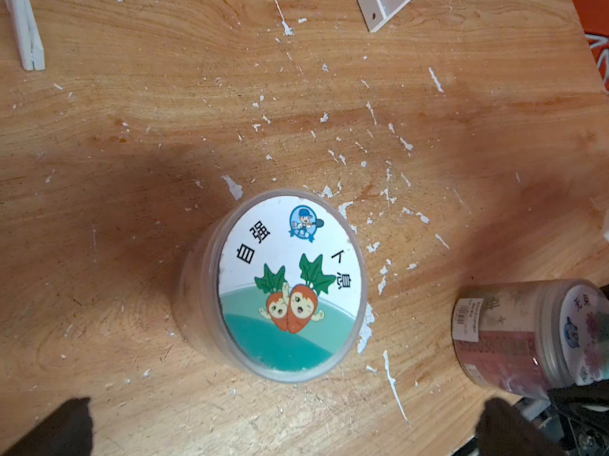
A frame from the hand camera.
**Compute the distance along the gripper's forward axis from the finger tips to the carrot-lid seed container at (290, 286).**
approx. 8.0 cm

